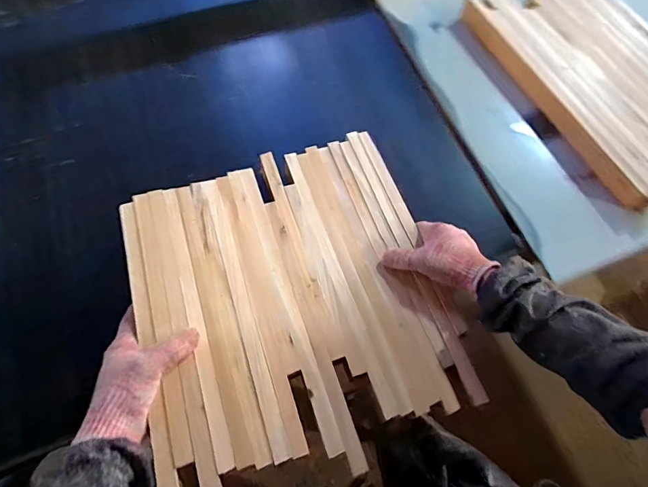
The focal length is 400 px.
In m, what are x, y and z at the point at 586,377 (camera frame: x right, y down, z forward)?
(0.290, 0.147, 0.427)

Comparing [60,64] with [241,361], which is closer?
[241,361]

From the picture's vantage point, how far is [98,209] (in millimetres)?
690

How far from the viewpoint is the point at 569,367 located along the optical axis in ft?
1.439

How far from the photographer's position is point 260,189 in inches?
24.66

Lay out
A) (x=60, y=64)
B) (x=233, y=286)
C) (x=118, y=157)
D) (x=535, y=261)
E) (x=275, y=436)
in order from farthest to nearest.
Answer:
(x=60, y=64) → (x=118, y=157) → (x=535, y=261) → (x=233, y=286) → (x=275, y=436)

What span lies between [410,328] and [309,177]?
0.275m

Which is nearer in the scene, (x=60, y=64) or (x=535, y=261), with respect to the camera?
(x=535, y=261)

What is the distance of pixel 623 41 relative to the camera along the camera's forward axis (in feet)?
2.329

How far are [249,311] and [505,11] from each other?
75.9 centimetres

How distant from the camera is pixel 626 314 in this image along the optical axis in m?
1.480

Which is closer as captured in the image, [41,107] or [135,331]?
[135,331]

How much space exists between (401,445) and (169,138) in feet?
2.170

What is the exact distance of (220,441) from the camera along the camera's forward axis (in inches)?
18.49

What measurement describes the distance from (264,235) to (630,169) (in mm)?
597

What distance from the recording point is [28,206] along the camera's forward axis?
70.0cm

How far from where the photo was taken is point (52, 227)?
2.259ft

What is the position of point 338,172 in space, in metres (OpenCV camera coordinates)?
(0.026, -0.115, 0.639)

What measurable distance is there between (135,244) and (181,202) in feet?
0.270

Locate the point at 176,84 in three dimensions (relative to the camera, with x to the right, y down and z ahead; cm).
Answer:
(-28.5, -31.3, 80.5)

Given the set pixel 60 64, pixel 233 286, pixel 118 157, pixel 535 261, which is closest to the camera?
pixel 233 286

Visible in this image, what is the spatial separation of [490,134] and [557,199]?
187mm

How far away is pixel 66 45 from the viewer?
821 mm
